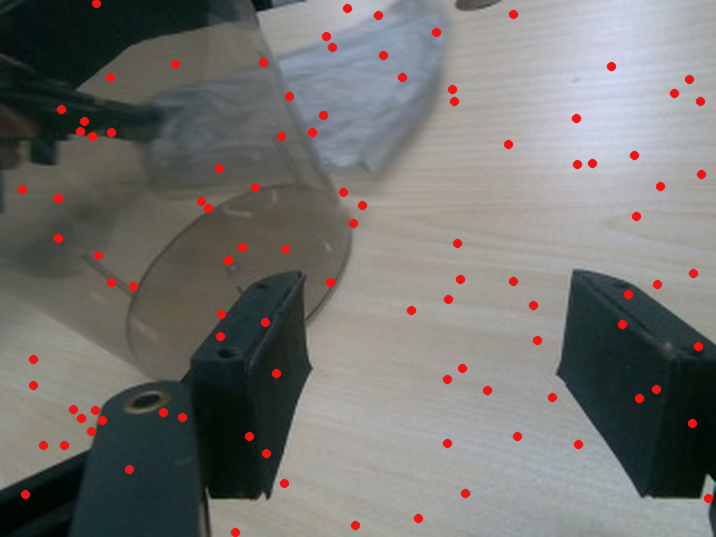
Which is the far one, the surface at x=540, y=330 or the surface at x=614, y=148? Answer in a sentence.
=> The surface at x=614, y=148 sits farther back.
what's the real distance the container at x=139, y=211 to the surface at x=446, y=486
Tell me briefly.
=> Around 5.8 inches, point to point.
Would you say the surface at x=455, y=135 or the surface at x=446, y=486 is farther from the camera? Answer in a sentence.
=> The surface at x=455, y=135, it's more distant.
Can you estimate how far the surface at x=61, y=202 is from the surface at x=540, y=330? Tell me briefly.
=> About 7.0 inches apart.
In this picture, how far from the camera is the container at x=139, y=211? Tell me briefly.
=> Roughly 7.2 inches.
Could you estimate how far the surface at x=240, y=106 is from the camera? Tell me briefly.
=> Maybe 7.5 inches.
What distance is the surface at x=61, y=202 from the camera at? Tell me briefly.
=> Roughly 6.7 inches.
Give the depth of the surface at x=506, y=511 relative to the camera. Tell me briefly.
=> Around 6.0 inches.
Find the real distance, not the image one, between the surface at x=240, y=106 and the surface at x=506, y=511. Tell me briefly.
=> approx 6.8 inches
